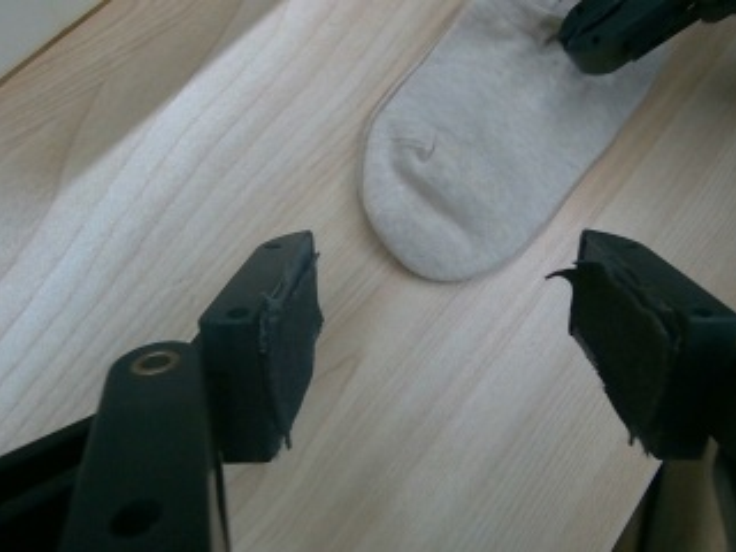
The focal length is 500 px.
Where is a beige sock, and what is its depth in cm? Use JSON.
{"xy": [495, 125], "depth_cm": 21.3}
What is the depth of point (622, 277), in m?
0.088
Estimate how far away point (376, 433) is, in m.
0.180
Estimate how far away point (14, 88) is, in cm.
17.1
